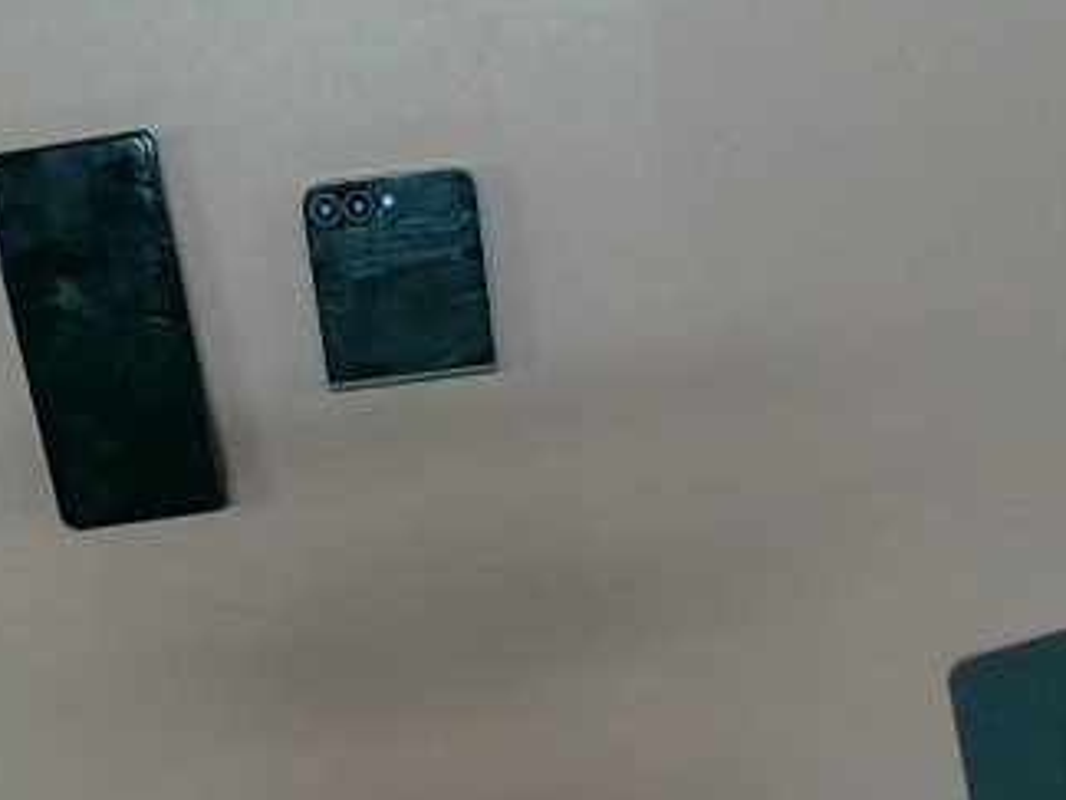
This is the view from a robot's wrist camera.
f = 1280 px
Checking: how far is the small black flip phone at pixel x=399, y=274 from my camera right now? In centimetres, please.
About 52.3 centimetres from the camera.

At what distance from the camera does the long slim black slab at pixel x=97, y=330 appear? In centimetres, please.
52.6 centimetres from the camera.

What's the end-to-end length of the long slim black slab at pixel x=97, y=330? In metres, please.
That's around 0.158 metres.

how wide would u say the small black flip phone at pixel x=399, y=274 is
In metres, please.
Approximately 0.070 metres.

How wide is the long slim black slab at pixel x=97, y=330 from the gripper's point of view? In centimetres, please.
About 7.2 centimetres.

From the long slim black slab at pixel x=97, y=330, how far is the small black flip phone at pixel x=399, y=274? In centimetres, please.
12.7 centimetres

